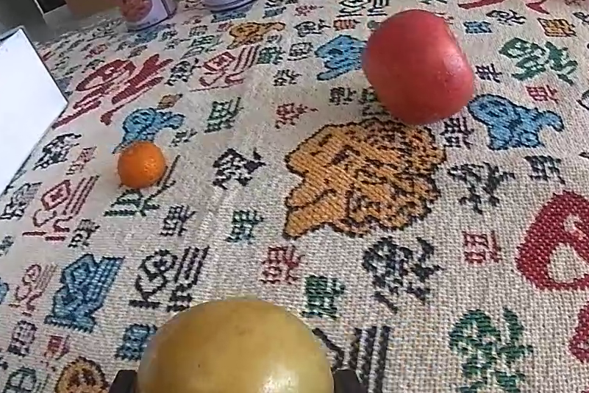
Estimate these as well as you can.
<question>If this photo were turned upside down, which would then appear lower in it: the small orange at 143,162 or the red apple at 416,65?</question>
<answer>The red apple.</answer>
<question>If someone who confuses left with right were asked to point at the object on the right here, which would they point at, the yellow fruit at 232,381 or the red apple?</question>
<answer>The yellow fruit.</answer>
<question>Moving straight from the camera at a steady speed, which of the red apple or the yellow fruit at 232,381 would be reached sooner?</question>
<answer>The yellow fruit.</answer>
<question>Which side of the small orange at 143,162 needs a block so the yellow fruit at 232,381 can't slide sideways into it, left or right, from the camera's view?</question>
<answer>Right.</answer>
<question>In top-left-origin pixel coordinates, is the y of the yellow fruit at 232,381 minus the y of the red apple positive or negative?</question>
<answer>Positive.</answer>
<question>If the red apple were knocked straight sideways toward the closer of the photo's left and right edges, which edge would it head for, right or left?</question>
<answer>Right.</answer>
